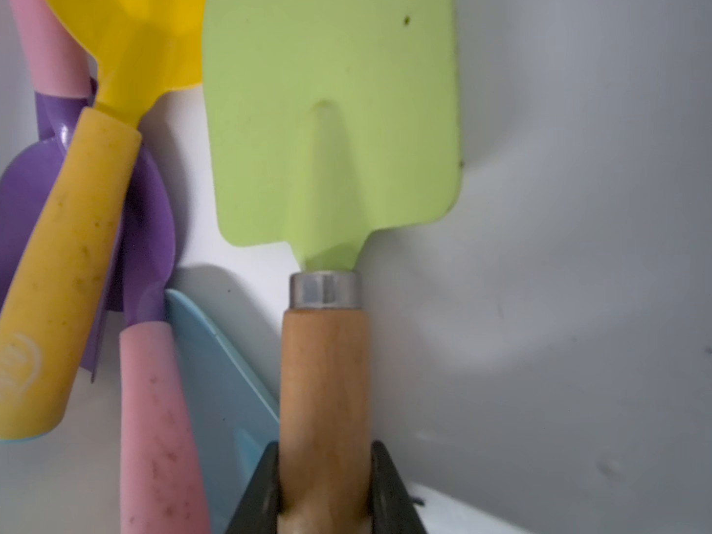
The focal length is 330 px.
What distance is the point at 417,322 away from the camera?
3.61 inches

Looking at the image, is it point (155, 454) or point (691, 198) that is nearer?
point (691, 198)

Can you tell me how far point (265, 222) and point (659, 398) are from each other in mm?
94

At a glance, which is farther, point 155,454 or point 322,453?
point 155,454

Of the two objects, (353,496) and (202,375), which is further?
(202,375)

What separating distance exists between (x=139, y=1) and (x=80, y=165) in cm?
5.1

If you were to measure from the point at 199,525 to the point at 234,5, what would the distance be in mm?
137

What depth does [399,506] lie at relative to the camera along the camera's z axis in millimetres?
69

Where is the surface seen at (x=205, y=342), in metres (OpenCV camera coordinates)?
(-0.055, 0.025, 0.115)

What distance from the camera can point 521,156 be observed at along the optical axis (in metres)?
0.08

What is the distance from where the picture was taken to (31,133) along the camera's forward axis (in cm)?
12.5

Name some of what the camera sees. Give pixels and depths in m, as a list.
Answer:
- yellow shovel (119, 50): 0.099 m
- blue blade (221, 380): 0.116 m
- pink handle (160, 431): 0.100 m

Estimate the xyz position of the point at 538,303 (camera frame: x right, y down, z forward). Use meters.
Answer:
(0.041, 0.008, 0.079)

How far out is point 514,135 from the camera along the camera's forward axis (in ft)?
0.25

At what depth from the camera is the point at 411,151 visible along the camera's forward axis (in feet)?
0.23

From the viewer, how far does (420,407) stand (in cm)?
9.5

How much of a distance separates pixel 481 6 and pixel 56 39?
0.426 feet

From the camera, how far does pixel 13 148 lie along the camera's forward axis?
0.12 metres
